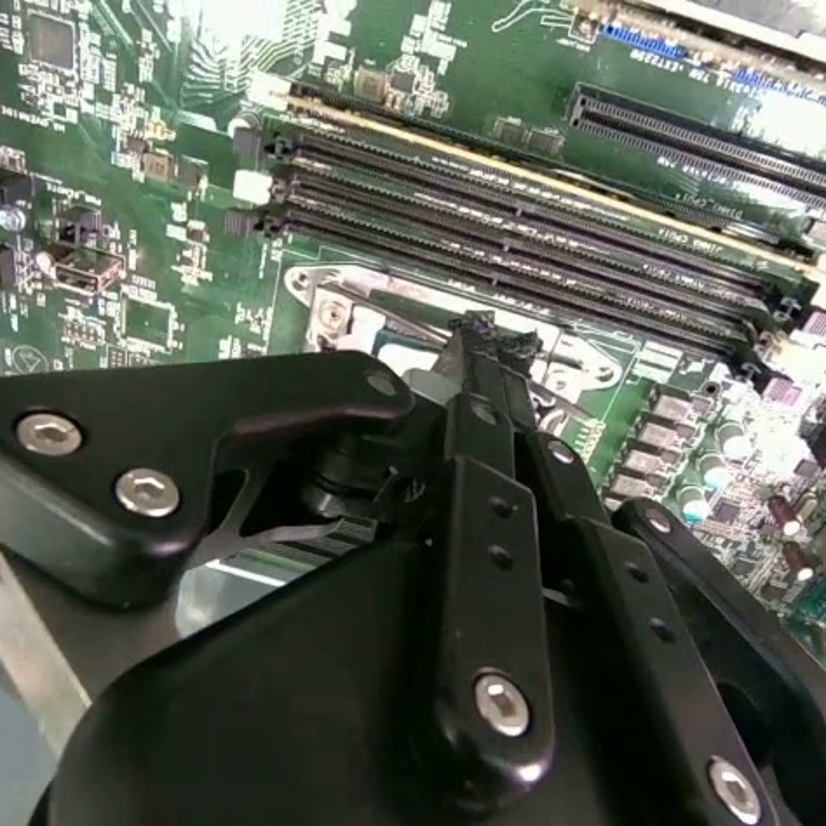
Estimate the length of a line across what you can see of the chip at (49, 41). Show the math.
Actual size ~ 1.2 cm
Edges: (28, 41), (74, 41)
Size in the image = 74 - 28 = 46 px
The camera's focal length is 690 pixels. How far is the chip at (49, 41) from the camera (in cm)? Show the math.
Depth = focal length * actual size / size in the image = 690 * 1.2 / 46 = 18.0 cm
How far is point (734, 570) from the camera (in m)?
0.24
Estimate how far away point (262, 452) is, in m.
0.09
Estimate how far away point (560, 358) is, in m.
0.20
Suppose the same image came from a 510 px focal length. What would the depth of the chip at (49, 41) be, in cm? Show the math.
Depth = focal length * actual size / size in the image = 510 * 1.2 / 46 = 13.3 cm
